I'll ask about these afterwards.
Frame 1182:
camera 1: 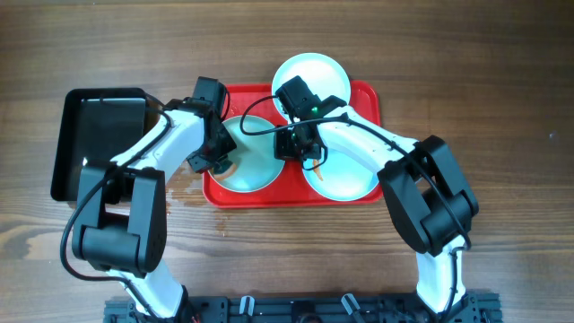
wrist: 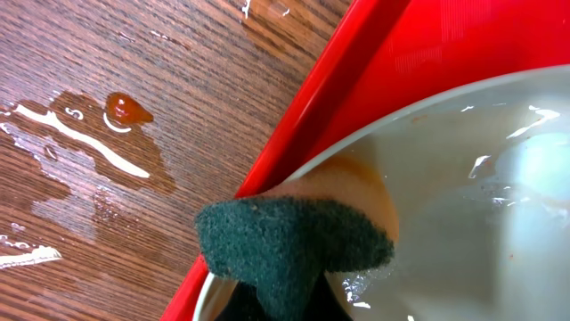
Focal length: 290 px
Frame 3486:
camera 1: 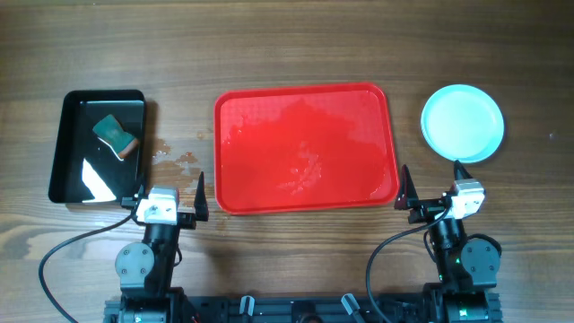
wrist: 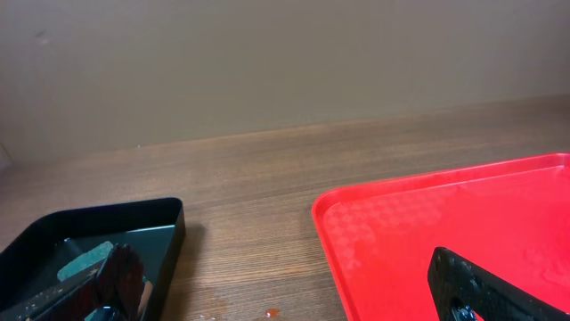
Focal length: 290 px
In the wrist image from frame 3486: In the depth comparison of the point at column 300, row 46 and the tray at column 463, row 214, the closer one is the tray at column 463, row 214.
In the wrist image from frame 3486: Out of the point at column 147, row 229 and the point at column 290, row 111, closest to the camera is the point at column 147, row 229.
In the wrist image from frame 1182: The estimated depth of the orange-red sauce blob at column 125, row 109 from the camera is 0.083 metres.
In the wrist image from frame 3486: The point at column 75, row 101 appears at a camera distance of 0.551 metres.
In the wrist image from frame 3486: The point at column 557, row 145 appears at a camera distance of 0.459 metres.
